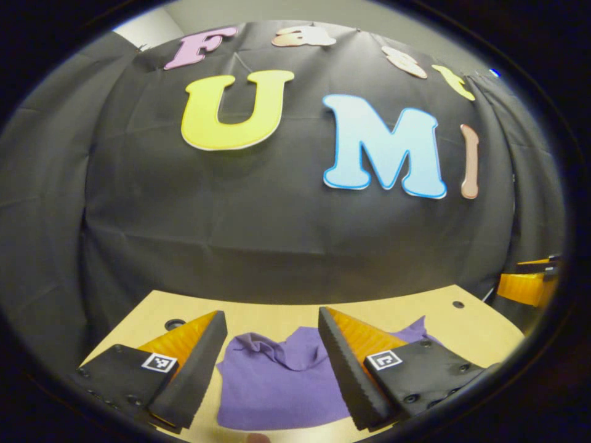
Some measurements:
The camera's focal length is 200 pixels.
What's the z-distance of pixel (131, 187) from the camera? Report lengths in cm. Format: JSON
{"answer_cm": 49.1}
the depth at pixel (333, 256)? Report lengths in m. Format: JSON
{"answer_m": 0.510}
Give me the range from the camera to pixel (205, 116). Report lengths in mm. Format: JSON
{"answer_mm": 491}
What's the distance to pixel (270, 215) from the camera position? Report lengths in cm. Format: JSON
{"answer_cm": 49.7}
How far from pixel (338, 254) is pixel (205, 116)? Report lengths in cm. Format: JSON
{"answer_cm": 61.8}
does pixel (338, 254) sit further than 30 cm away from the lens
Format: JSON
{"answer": true}
